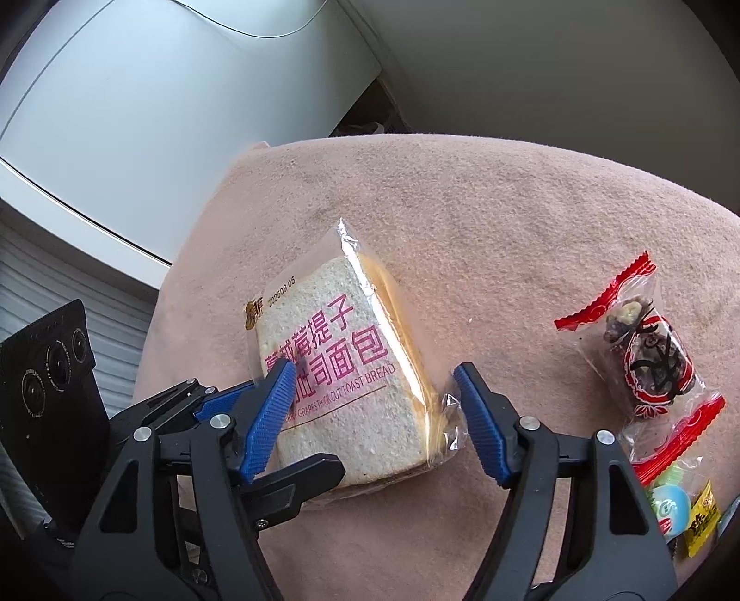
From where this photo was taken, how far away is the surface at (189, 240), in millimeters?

336 millimetres

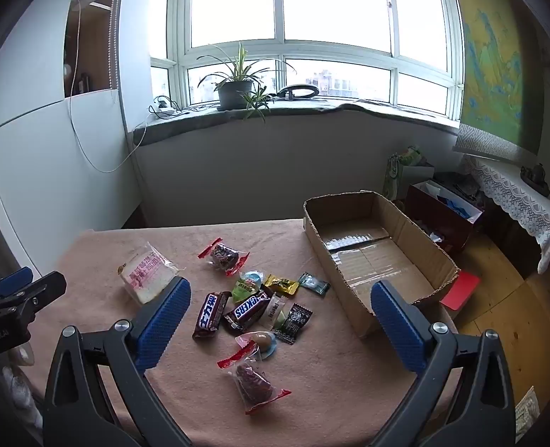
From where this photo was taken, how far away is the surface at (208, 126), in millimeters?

724 millimetres

